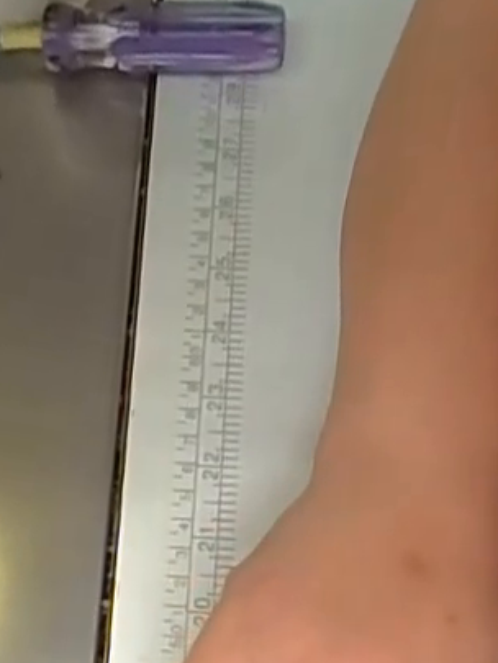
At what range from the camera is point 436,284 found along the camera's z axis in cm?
32.2

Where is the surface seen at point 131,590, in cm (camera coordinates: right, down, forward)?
(-4.0, 8.8, 32.2)

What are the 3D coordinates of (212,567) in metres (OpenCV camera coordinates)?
(-0.013, 0.081, 0.327)

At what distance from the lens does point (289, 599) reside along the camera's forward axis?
256mm

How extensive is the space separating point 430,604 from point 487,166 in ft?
0.48

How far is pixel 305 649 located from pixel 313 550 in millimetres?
28

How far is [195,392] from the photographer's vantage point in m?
0.35

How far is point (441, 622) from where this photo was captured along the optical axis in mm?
259

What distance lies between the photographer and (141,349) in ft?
1.18

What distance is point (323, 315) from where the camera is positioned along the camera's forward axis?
36.0 centimetres

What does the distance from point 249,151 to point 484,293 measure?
0.11 metres

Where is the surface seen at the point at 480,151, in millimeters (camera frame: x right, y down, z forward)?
(75, -58, 331)

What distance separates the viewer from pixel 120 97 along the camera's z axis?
0.40 metres

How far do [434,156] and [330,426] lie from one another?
9.9 centimetres

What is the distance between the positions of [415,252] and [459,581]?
110mm

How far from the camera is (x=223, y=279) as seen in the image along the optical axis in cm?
36.7

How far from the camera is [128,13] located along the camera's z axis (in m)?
0.38
